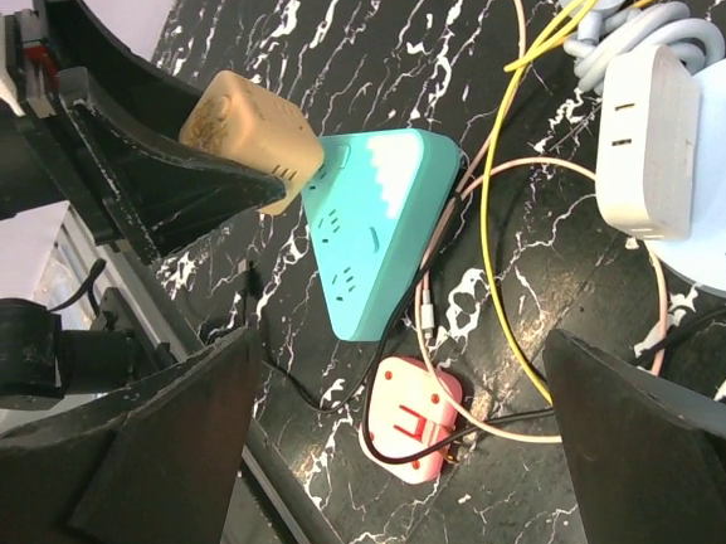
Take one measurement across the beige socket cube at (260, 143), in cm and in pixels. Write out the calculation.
Real size ≈ 7.5 cm
Edges: (203, 93), (306, 183)
Apparent size = √((306 − 203)² + (183 − 93)²) = 137 px
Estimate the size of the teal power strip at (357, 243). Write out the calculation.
Real size ≈ 12.4 cm
Edges: (331, 319), (398, 129)
Apparent size = √((398 − 331)² + (319 − 129)²) = 201 px
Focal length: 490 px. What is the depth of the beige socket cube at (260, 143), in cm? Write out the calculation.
Depth = focal length × real size ÷ apparent size = 490 × 7.5 ÷ 137 = 26.8 cm
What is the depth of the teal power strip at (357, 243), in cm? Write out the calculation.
Depth = focal length × real size ÷ apparent size = 490 × 12.4 ÷ 201 = 30.2 cm
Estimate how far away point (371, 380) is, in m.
0.30
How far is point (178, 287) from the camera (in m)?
0.49
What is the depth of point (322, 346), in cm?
35.8
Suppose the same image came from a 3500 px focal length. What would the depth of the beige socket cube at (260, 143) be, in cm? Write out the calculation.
Depth = focal length × real size ÷ apparent size = 3500 × 7.5 ÷ 137 = 191.6 cm
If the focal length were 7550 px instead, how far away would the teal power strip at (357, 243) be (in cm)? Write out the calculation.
Depth = focal length × real size ÷ apparent size = 7550 × 12.4 ÷ 201 = 465.8 cm
